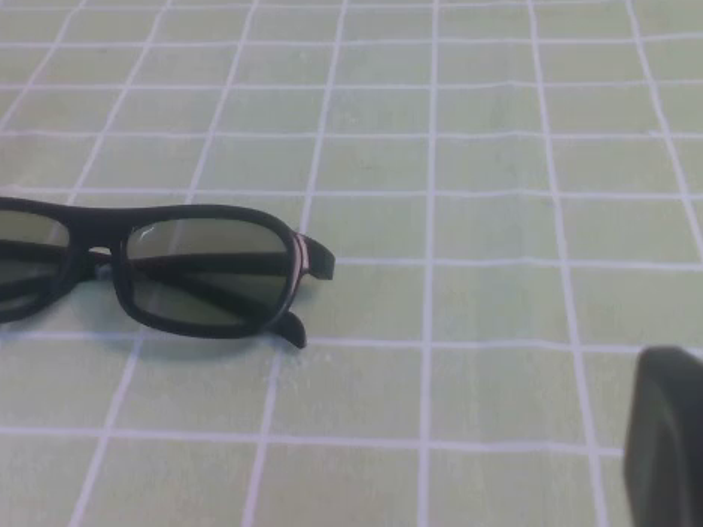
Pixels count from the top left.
depth at the spot at pixel 15,17: 51 cm
the spot at pixel 322,54 camera depth: 46 cm
the spot at pixel 146,185 camera distance: 39 cm
